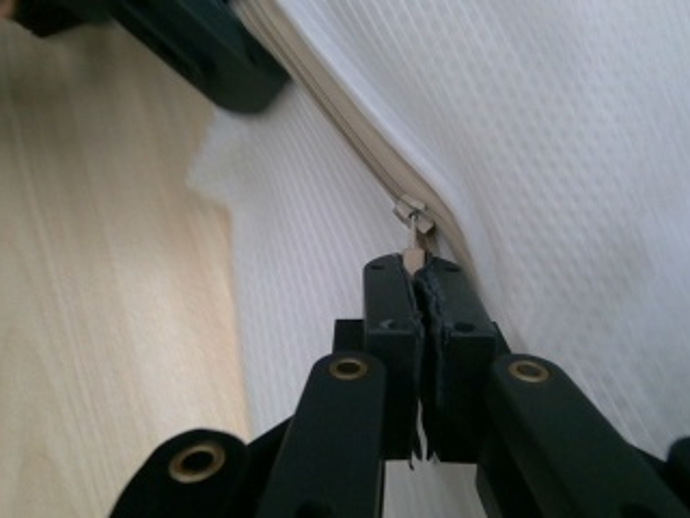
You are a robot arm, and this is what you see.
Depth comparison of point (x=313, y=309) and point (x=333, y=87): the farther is point (x=313, y=309).
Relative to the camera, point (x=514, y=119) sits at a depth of 11.1 centimetres.
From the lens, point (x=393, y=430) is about 7.5 centimetres away.
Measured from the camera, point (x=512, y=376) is 6.7 centimetres away.
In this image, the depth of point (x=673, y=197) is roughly 12.4 centimetres.
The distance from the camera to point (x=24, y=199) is 19.0 centimetres.
